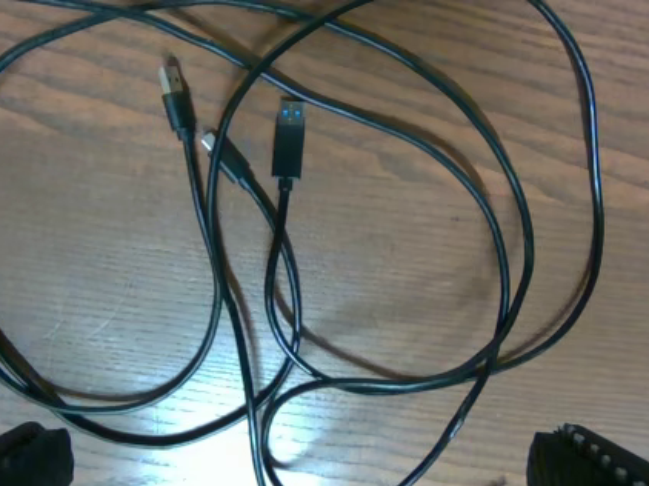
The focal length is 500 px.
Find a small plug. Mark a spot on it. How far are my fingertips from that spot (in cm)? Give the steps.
Where the fingertips would meet: pixel (298, 454), depth: about 9.5 cm
Small plug: pixel (179, 106), depth: about 24.6 cm
Forward = object depth - fingertip depth = 24.6 - 9.5 = 15.1 cm
Right of the fingertips: about -6.1 cm
Down from the fingertips: about -11.8 cm
Total distance = sqrt(forward^2 + right^2 + down^2) = sqrt(15.1^2 + (-6.1)^2 + (-11.8)^2) = 20.1 cm
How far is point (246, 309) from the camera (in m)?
0.273
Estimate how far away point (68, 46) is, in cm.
24.0
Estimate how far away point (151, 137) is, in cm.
25.1
